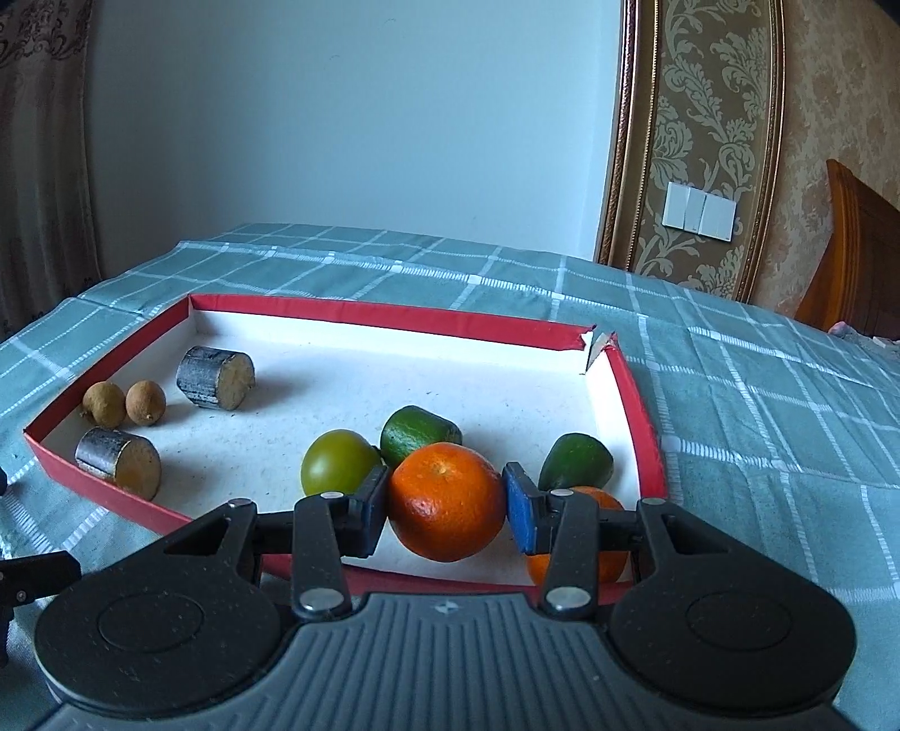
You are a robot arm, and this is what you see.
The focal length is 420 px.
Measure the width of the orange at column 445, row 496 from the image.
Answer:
3.3 cm
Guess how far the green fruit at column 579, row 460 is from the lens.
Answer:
17.2 cm
